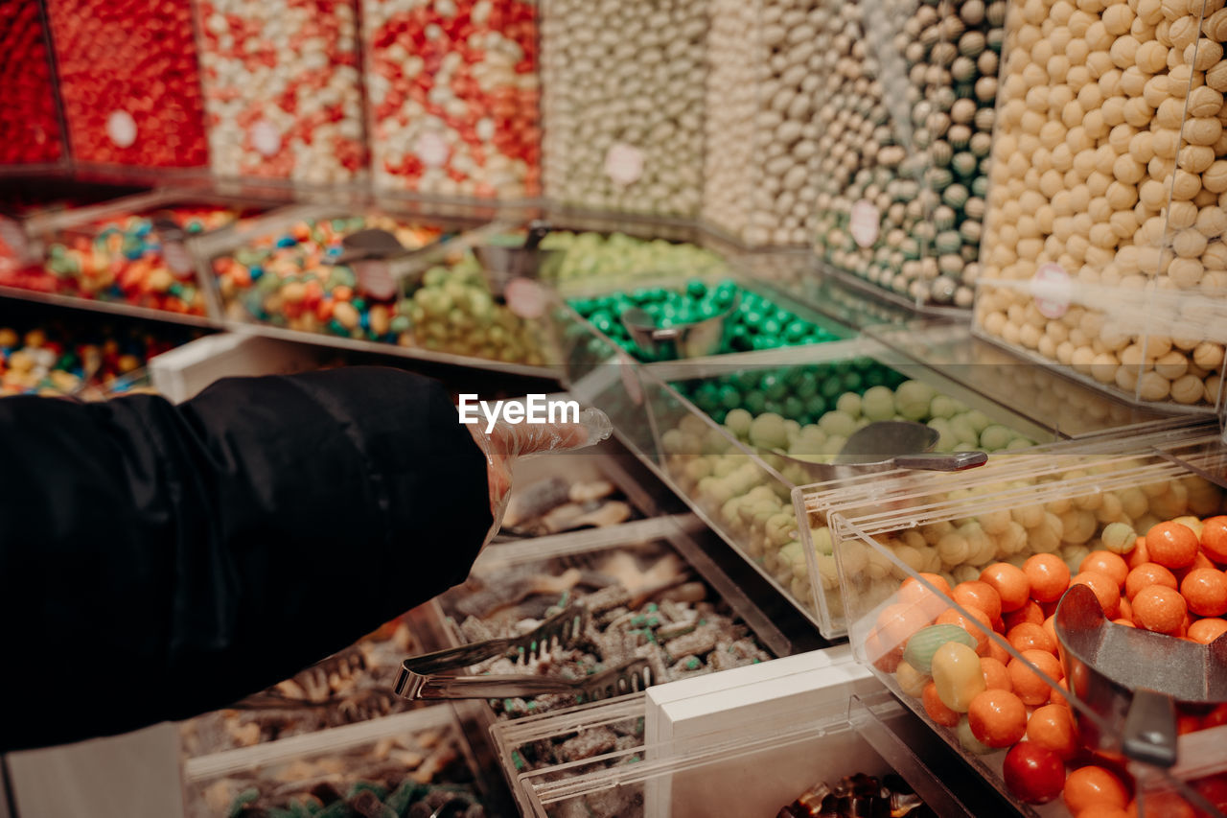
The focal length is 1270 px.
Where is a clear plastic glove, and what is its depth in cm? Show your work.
Position in the image: (529, 446)
Opposite edges: (486, 476), (600, 410)
Size in the image = √((600 − 486)² + (476 − 410)²) = 132 px
Real size ≈ 8.6 cm
Distance = focal length × real size ÷ size in the image = 1270 × 8.6 ÷ 132 = 82.7 cm
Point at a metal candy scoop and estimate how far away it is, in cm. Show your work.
Position in the image: (889, 452)
Opposite edges: (775, 455), (984, 452)
Size in the image = √((984 − 775)² + (455 − 452)²) = 209 px
Real size ≈ 15.8 cm
Distance = focal length × real size ÷ size in the image = 1270 × 15.8 ÷ 209 = 96.0 cm
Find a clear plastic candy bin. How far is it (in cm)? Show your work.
Position in the image: (801, 423)
Opposite edges: (661, 471), (1044, 427)
Size in the image = √((1044 − 661)² + (471 − 427)²) = 386 px
Real size ≈ 31.7 cm
Distance = focal length × real size ÷ size in the image = 1270 × 31.7 ÷ 386 = 104.3 cm
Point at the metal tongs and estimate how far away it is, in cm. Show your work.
Position in the image: (518, 686)
Opposite edges: (398, 676), (645, 661)
Size in the image = √((645 − 398)² + (676 − 661)²) = 247 px
Real size ≈ 18.2 cm
Distance = focal length × real size ÷ size in the image = 1270 × 18.2 ÷ 247 = 93.6 cm
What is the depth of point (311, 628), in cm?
71.2
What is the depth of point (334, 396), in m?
0.735
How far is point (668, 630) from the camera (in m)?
1.040
